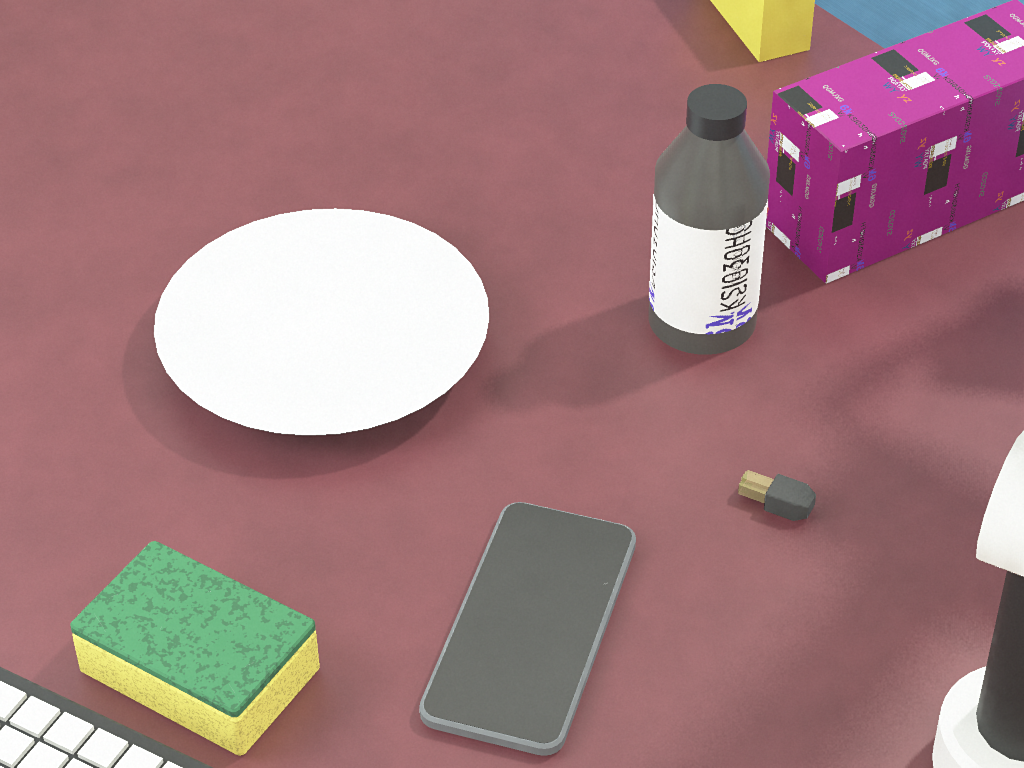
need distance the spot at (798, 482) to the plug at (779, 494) 1.3 centimetres
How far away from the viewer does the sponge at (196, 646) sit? 104.2 centimetres
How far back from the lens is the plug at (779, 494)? 113.7 centimetres
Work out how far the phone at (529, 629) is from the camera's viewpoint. 108.2 centimetres
